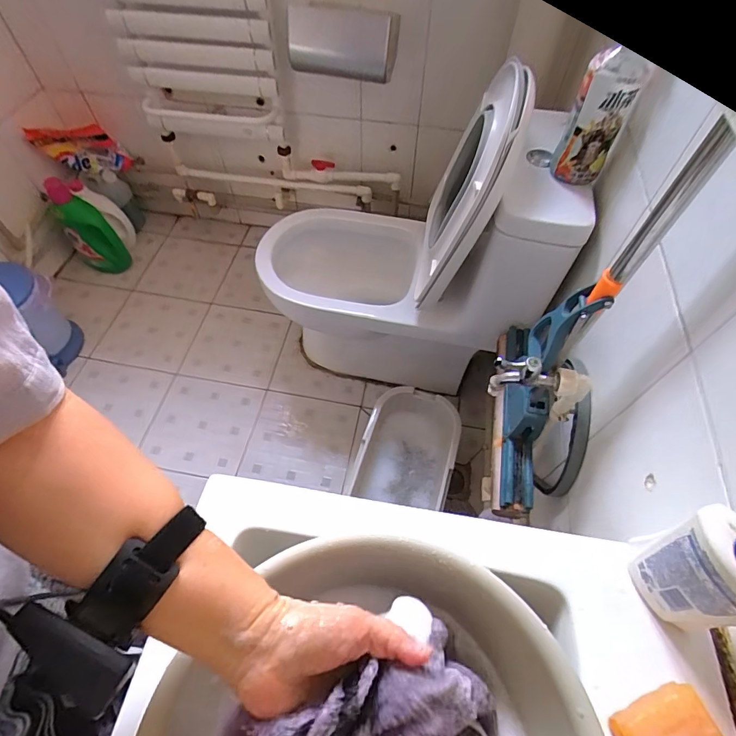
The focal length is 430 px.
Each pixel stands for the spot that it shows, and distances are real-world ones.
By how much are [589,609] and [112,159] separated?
192.1 centimetres

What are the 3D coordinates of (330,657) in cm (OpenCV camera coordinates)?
(-2.4, 18.5, 27.3)

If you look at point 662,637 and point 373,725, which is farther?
point 662,637

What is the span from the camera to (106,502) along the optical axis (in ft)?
0.79

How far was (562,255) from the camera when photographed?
76.5cm

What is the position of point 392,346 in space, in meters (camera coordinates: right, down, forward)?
(0.067, -0.058, 1.153)

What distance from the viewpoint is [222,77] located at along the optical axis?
1311 millimetres

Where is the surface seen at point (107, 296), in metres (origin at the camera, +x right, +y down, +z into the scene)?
(-0.969, -0.266, 1.591)

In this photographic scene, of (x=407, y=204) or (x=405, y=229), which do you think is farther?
(x=407, y=204)

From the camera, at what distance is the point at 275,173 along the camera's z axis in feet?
5.21

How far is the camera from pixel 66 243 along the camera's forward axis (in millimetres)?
1555

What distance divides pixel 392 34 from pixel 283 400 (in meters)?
1.01

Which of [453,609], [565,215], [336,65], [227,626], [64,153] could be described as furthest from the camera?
[64,153]

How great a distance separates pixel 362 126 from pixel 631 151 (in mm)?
952

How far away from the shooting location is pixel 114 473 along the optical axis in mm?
245

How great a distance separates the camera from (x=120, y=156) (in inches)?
63.11

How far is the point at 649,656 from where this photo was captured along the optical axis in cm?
34.0

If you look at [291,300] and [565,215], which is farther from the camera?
[291,300]

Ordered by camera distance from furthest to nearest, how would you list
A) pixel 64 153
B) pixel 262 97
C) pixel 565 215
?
1. pixel 64 153
2. pixel 262 97
3. pixel 565 215

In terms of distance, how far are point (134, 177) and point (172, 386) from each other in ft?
3.14

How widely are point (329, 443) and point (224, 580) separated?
102.5cm

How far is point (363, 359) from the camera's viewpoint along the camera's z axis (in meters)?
1.34

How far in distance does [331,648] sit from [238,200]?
5.834 feet
